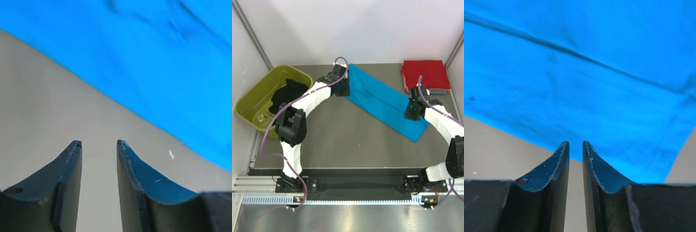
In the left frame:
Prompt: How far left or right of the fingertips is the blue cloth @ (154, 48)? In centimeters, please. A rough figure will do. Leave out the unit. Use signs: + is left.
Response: -6

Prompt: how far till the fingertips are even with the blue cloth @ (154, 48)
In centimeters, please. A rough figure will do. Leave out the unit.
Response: 12

